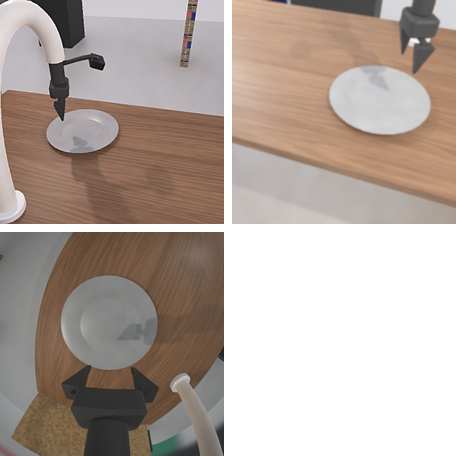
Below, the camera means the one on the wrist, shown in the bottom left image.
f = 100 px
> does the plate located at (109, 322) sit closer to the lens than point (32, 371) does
Yes
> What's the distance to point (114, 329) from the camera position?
Roughly 25.9 centimeters from the viewpoint.
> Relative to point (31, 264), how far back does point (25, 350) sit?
Depth difference is 45.0 centimeters.
